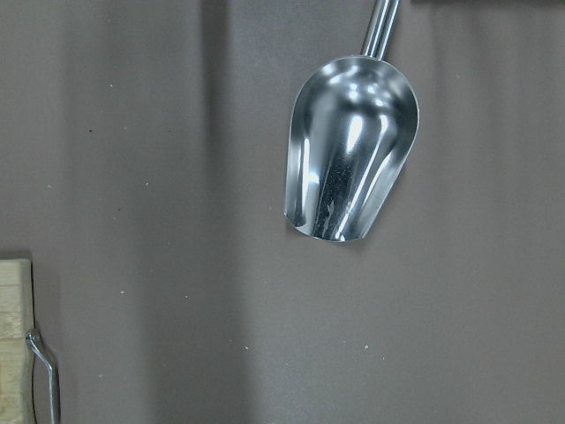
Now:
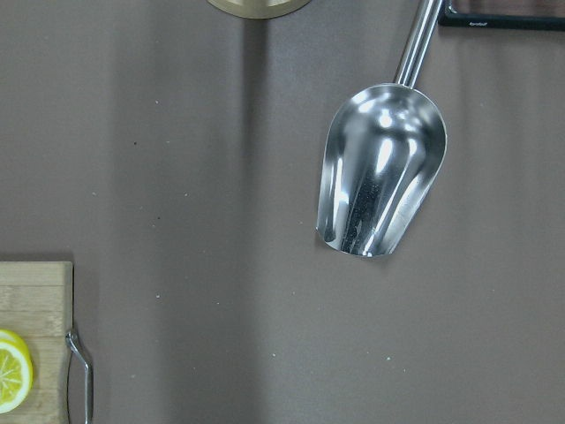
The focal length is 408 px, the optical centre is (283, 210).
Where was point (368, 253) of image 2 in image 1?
[341, 238]
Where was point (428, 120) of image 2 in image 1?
[399, 94]
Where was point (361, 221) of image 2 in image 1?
[333, 204]
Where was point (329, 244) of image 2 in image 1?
[299, 229]
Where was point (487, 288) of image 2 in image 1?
[468, 269]
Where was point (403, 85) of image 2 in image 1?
[371, 56]
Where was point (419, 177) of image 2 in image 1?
[392, 155]
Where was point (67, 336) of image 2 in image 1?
[28, 337]
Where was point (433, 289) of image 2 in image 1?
[412, 272]
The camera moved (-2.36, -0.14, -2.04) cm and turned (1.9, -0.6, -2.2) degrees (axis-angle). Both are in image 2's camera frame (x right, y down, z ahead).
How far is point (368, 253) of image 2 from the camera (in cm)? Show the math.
Same point in image 1: (341, 238)
Lens distortion: small
With the camera's turn undone = (341, 238) rotated by (-1.9, 0.6, 2.2) degrees = (344, 254)
Disparity in x = 344 - 368 = -24 px
Pixels from centre = 344 - 283 = 61 px
Depth = (focal length * move right - pixels from centre * move ahead) / disparity = (408 * (-2.36) - 61 * (-2.04)) / (-24) = (-962.88 - (-124.44)) / (-24) = -838.44 / (-24) = 34.9 cm
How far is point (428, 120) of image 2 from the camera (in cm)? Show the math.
Same point in image 1: (399, 94)
Lens distortion: small
With the camera's turn undone = (399, 94) rotated by (-1.9, 0.6, 2.2) degrees = (407, 113)
Disparity in x = 407 - 428 = -21 px
Pixels from centre = 407 - 283 = 124 px
Depth = (focal length * move right - pixels from centre * move ahead) / disparity = (408 * (-2.36) - 124 * (-2.04)) / (-21) = (-962.88 - (-252.96)) / (-21) = -709.92 / (-21) = 33.8 cm
